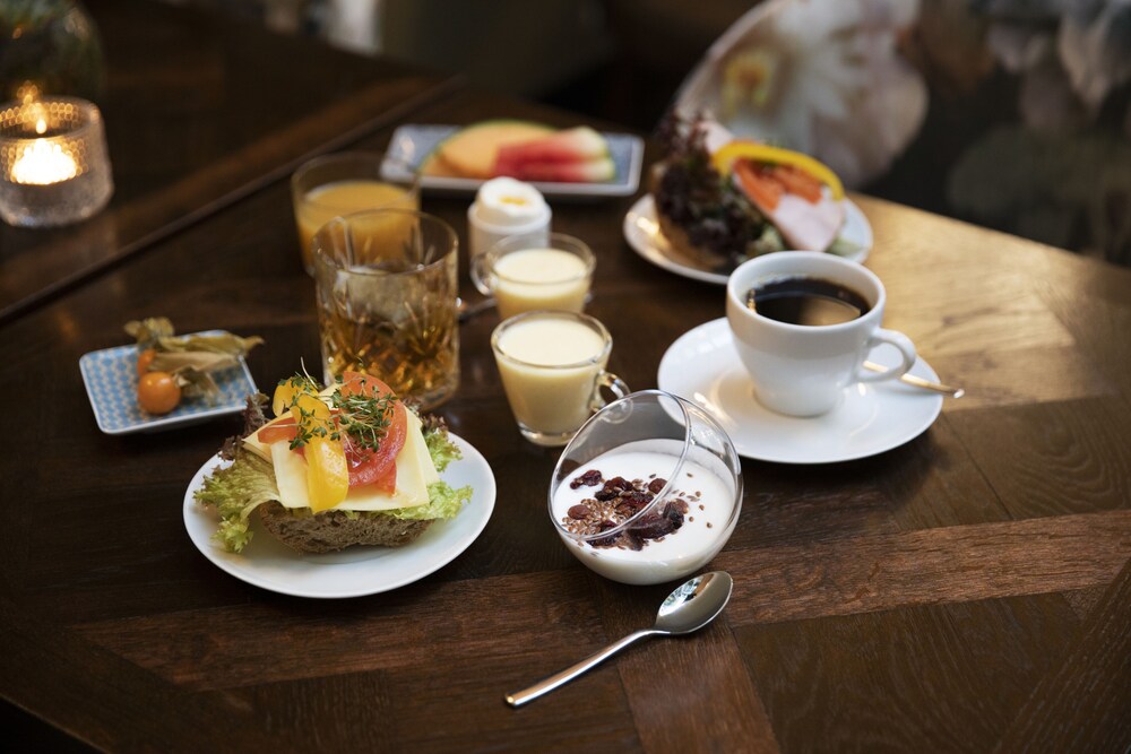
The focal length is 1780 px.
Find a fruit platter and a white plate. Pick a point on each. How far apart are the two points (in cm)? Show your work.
Fruit platter: at (515, 158), depth ≈ 125.7 cm
White plate: at (350, 561), depth ≈ 89.1 cm
Offset across the image ≈ 25.7 cm
Depth offset = 125.7 - 89.1 = 36.6 cm
Straight-line distance = √(offset across the image² + depth offset²) = √(25.7² + 36.6²) = 44.7 cm
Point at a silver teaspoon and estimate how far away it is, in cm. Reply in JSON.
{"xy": [667, 623], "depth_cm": 86.2}
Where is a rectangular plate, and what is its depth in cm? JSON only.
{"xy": [431, 136], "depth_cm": 131.9}
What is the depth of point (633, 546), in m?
0.875
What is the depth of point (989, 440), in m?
0.999
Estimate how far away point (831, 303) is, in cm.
101.0
